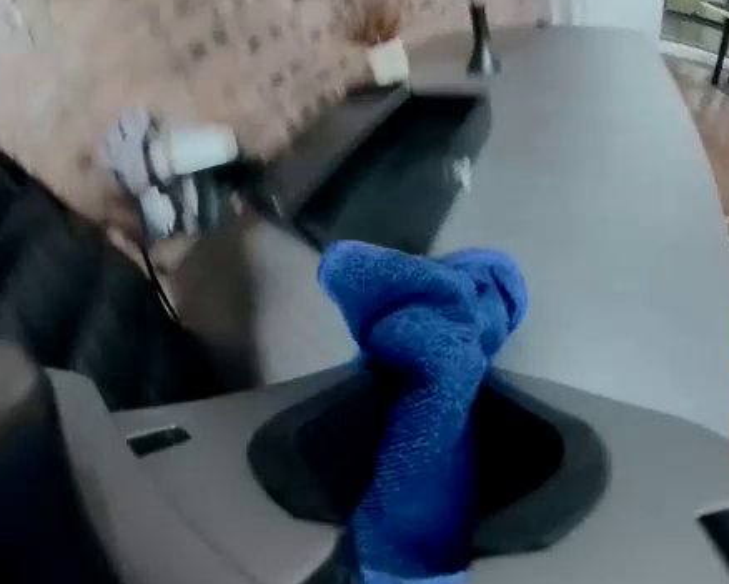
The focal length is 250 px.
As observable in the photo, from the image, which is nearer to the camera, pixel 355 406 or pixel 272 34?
pixel 355 406

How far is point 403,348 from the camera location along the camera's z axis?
87mm

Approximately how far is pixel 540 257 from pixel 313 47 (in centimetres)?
88.4

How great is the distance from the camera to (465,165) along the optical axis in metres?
0.25

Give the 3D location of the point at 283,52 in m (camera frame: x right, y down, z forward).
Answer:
(-0.282, -0.664, 0.533)

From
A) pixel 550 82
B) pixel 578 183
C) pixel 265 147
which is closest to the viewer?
pixel 578 183

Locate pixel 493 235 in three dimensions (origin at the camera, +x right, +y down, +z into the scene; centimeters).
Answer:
(11.7, -4.9, 20.5)

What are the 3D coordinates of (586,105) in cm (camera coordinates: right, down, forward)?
(30.7, -25.6, 19.9)

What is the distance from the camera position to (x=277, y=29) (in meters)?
0.48

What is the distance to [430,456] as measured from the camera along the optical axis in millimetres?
82

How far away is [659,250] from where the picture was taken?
0.375 feet

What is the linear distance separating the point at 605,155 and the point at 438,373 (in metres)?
0.30

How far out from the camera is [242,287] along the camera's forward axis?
356 mm

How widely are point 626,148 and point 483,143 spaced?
0.18 m

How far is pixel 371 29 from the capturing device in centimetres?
38.8

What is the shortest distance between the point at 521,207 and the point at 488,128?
0.15m

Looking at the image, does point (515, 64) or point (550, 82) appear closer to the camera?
point (550, 82)

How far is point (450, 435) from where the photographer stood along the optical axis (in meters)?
0.08

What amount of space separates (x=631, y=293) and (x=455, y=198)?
0.633 feet

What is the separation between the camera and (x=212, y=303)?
377 millimetres

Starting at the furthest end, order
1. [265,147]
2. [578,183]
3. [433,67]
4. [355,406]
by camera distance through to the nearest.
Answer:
[265,147] → [433,67] → [578,183] → [355,406]

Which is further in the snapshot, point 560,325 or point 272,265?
point 272,265

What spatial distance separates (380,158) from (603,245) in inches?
11.90
